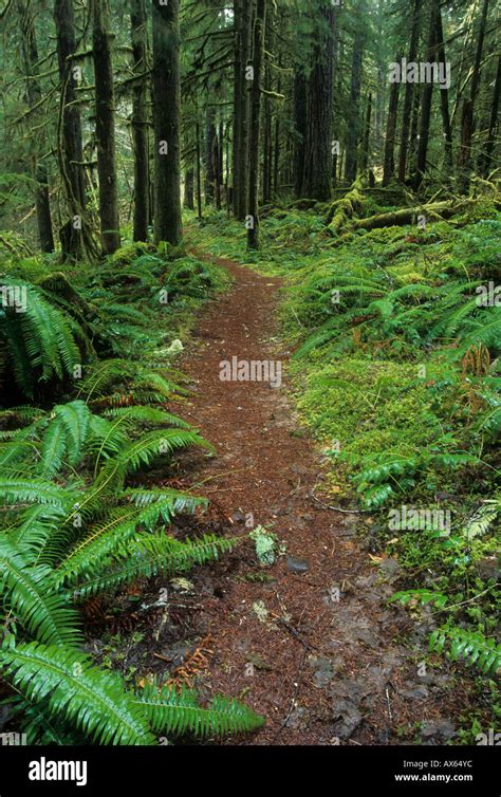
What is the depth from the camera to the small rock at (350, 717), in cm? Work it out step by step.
Edge pixels: (347, 699), (347, 740)
Actual size parallel to the image plane ~ 19.0 cm
Size in the image = 740 - 699 = 41 px
Focal length ~ 490 px
Depth = focal length * actual size / size in the image = 490 * 19.0 / 41 = 227.1 cm
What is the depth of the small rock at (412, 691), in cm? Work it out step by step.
Edge pixels: (399, 693), (428, 691)
Actual size parallel to the image plane ~ 14.0 cm
Size in the image = sqrt((428 - 399)**2 + (693 - 691)**2) = 29 px
Depth = focal length * actual size / size in the image = 490 * 14.0 / 29 = 236.6 cm
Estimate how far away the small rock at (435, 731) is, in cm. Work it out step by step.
Edge pixels: (419, 732), (455, 732)
Actual size parallel to the image plane ~ 15.9 cm
Size in the image = 455 - 419 = 36 px
Depth = focal length * actual size / size in the image = 490 * 15.9 / 36 = 216.4 cm
